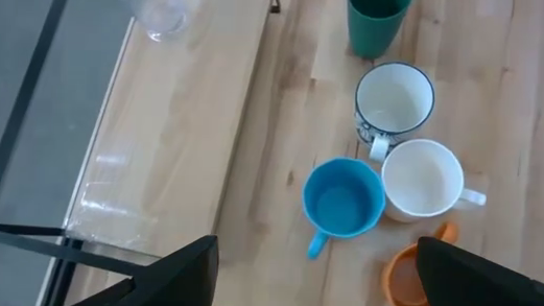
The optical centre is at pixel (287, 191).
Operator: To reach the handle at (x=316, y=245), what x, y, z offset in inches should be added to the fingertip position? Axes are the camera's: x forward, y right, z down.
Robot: (10.2, 0.8, 1.6)
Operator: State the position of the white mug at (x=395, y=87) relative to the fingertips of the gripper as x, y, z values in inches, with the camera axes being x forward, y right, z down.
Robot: (11.0, 4.5, -5.5)
